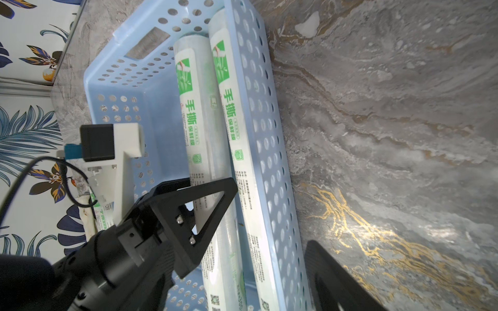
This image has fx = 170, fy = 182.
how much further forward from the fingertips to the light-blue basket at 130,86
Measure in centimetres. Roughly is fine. 23 cm more.
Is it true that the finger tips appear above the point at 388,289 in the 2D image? Yes.
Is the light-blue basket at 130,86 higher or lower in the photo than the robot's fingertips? In the photo, the light-blue basket at 130,86 appears higher than the robot's fingertips.
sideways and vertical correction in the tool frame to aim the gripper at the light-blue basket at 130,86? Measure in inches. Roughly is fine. Go 7 in to the left and 2 in up.
